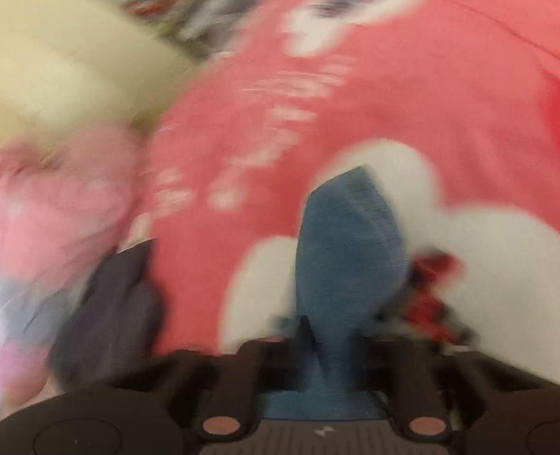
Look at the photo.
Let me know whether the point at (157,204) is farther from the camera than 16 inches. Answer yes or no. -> yes
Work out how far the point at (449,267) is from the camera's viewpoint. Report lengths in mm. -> 156 millimetres
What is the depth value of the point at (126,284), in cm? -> 44.6 centimetres
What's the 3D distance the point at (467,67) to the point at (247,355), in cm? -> 22.1 centimetres
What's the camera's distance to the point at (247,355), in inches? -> 3.3 inches
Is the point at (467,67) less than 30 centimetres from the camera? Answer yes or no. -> yes
